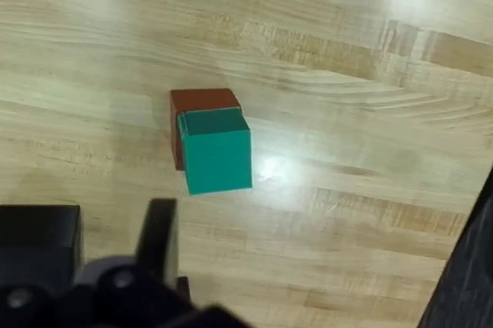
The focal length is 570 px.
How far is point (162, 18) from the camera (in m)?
0.43
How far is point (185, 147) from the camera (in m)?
0.38
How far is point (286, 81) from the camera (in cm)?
46.6
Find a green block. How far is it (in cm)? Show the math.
Location: (213, 129)
Edges: (212, 110), (221, 191)
Size in the image = √((221 − 212)² + (191 − 110)²) = 81 px
Actual size ≈ 5.9 cm
Depth = focal length × actual size / size in the image = 570 × 5.9 / 81 = 41.5 cm
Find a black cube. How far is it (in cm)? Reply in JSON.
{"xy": [30, 246], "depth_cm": 42.2}
